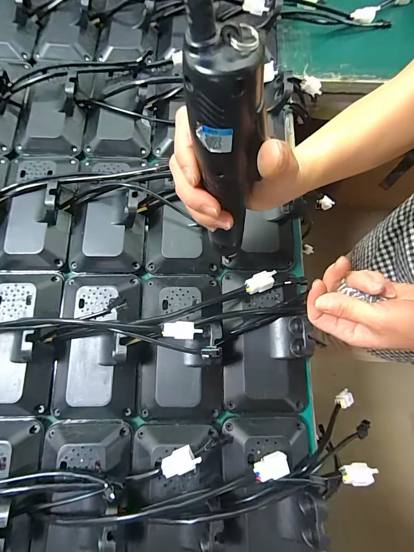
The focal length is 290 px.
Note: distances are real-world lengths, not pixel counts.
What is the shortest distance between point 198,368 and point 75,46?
19.72 inches

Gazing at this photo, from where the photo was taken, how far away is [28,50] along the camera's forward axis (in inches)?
17.68

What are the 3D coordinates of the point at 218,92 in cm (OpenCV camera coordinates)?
(0.5, -8.3, 13.2)

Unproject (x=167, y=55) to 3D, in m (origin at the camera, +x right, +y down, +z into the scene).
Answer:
(-0.058, -0.328, 0.435)

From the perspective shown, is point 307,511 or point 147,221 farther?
point 147,221

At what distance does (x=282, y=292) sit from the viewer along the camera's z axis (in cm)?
33.7

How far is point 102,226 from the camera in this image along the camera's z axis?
0.36 metres

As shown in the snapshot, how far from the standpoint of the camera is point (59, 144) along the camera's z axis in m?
0.40

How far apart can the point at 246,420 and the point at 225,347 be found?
0.08m

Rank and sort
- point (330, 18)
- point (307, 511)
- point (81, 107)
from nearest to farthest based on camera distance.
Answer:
1. point (307, 511)
2. point (81, 107)
3. point (330, 18)

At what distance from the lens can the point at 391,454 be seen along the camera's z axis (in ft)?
3.48

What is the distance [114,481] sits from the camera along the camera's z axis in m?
0.27

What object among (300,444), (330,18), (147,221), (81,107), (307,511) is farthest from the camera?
(330,18)

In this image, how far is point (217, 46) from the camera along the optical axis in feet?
0.42

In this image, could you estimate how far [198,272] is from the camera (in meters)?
0.36

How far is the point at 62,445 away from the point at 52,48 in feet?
1.76

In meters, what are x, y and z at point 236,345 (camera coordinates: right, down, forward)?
(0.033, 0.078, 0.327)

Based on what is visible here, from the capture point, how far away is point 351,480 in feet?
0.96

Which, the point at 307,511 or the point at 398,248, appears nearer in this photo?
the point at 307,511

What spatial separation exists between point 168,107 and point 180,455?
42.1 cm

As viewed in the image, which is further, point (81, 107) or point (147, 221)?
point (81, 107)

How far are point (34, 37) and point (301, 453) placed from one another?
680 millimetres

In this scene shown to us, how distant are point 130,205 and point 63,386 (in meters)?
0.21
